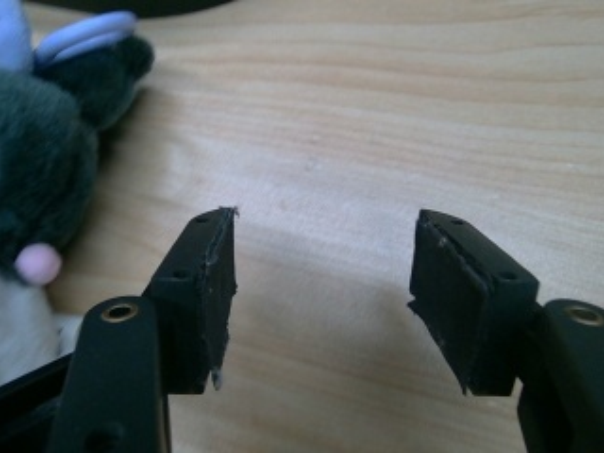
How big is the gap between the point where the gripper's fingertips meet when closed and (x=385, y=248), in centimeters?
2.3

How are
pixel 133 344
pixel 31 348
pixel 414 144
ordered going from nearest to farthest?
pixel 133 344, pixel 31 348, pixel 414 144

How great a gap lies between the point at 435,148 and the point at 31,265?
0.122m

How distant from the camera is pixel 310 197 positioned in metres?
0.131

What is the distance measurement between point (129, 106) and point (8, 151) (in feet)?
0.203

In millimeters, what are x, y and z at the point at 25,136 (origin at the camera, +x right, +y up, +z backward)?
(-65, 21, -94)

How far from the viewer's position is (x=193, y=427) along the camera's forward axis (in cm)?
10.5

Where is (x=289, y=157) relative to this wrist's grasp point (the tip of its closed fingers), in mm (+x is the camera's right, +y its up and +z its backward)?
(-10, 29, -24)

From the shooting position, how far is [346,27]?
16.0 cm

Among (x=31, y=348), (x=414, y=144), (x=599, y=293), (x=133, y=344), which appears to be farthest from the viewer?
(x=414, y=144)

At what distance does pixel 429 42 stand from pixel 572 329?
125 mm

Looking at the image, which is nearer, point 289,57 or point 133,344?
point 133,344

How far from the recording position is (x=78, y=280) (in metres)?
0.122

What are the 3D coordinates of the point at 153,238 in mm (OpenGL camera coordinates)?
(-46, -4, -126)

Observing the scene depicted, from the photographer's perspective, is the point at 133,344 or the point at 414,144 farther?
the point at 414,144

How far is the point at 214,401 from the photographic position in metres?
0.108

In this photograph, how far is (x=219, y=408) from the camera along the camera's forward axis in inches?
4.21

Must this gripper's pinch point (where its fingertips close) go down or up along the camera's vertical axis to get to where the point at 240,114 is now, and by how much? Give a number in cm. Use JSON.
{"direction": "up", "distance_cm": 4.6}

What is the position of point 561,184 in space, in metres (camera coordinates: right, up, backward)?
(0.082, 0.013, -0.131)

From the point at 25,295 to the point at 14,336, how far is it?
0.034 ft

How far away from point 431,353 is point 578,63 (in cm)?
12.1

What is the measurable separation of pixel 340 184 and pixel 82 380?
0.096m

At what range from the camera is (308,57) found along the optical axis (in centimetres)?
15.4

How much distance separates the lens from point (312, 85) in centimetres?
14.9

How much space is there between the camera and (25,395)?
0.060 m

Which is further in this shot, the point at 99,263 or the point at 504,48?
the point at 504,48

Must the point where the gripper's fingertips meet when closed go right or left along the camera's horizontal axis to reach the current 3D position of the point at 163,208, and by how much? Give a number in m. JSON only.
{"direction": "left", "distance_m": 0.050}
